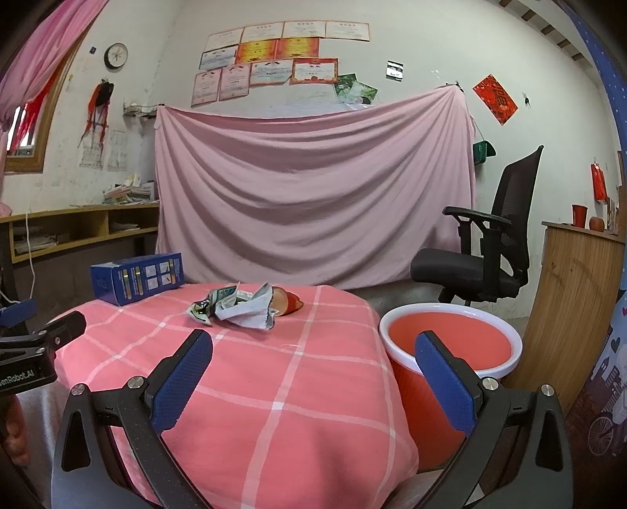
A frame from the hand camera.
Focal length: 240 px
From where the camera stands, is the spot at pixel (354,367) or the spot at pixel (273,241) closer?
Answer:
The spot at pixel (354,367) is closer.
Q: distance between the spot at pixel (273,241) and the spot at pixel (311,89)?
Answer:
89.5 centimetres
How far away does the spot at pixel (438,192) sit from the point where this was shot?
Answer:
I'd estimate 111.3 centimetres.
